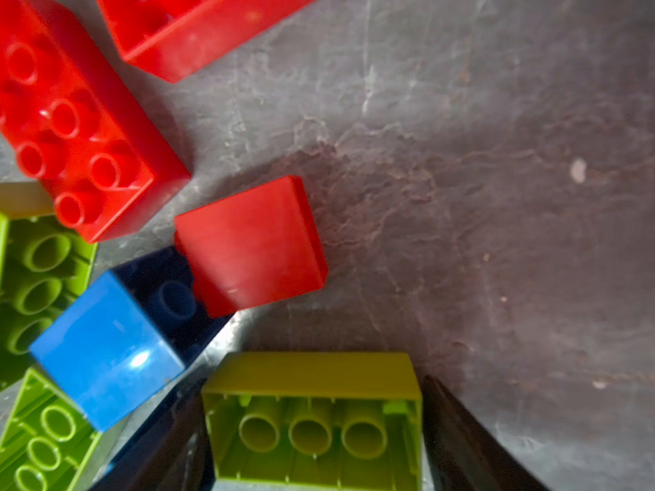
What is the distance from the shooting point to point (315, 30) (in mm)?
79

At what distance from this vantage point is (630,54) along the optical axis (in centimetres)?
7.5

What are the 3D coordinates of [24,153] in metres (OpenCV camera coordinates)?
(-0.084, -0.024, 0.071)

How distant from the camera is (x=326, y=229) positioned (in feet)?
0.301

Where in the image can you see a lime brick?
(311, 424)

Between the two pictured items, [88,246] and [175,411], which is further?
[88,246]

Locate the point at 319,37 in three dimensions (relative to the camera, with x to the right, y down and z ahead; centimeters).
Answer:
(-0.3, -5.7, 7.9)

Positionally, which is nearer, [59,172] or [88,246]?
[59,172]

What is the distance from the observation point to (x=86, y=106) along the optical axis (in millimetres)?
70

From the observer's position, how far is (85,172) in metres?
0.075

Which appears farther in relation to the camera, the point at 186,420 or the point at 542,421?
the point at 542,421

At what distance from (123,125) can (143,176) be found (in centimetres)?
1.5

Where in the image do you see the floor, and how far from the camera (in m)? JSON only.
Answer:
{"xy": [520, 213], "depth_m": 0.086}

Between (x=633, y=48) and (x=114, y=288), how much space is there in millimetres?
145

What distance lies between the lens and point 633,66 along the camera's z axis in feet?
0.247

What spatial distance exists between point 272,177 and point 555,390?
11.5 centimetres

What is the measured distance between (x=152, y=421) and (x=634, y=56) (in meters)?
0.175

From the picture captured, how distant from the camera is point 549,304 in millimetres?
91

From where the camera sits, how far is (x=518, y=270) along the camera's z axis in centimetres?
8.9
